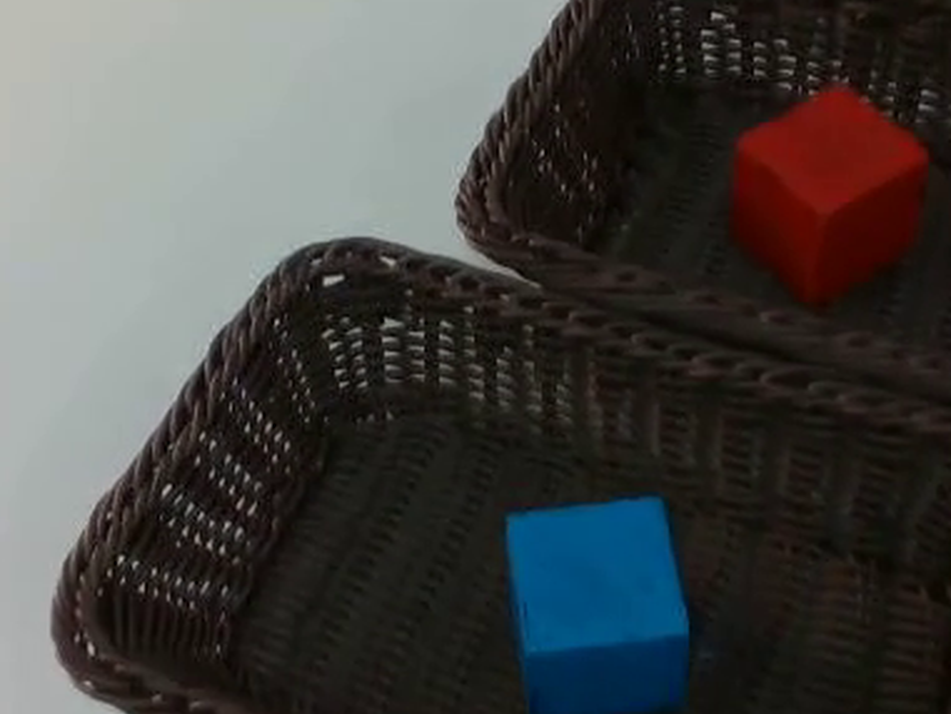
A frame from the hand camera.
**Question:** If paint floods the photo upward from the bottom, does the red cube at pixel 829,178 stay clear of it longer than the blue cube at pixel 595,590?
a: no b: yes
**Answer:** b

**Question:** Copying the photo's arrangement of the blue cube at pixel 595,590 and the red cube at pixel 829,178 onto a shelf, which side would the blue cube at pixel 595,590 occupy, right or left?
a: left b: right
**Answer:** a

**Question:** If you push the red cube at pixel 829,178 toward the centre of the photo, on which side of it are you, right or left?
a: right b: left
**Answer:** a

